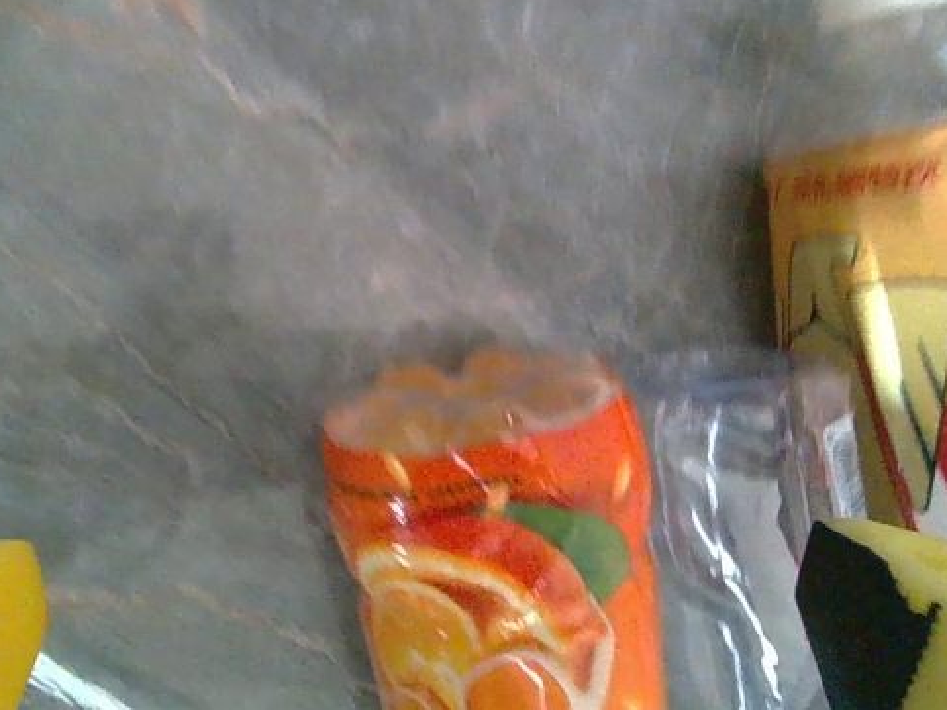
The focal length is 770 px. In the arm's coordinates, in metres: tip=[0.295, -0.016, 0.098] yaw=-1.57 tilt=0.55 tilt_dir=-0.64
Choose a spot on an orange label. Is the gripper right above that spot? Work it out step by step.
Orange label: at (498, 556)
Where the gripper would land: (326, 459)
Gap right in the image ≈ 0.025 m
Gap up in the image ≈ -0.014 m
Image right, in the arm's axes = (cos(yaw), sin(yaw)) = (cos(-1.57), sin(-1.57)) = (0.001, -1.000)
Image up, in the arm's axes = (-sin(yaw), cos(yaw)) = (1.000, 0.001)
Move = gap right × image right + gap up × image up = 0.025 × (0.001, -1.000) + (-0.014) × (1.000, 0.001) = (-0.014, -0.025) m
New position = tip + move = (0.295, -0.016) + (-0.014, -0.025) = (0.281, -0.041) m
Distance to move = √((-0.014)² + (-0.025)²) = 0.029 m
Lined up (within 0.02 m)? 0.029 ≥ 0.02, so no
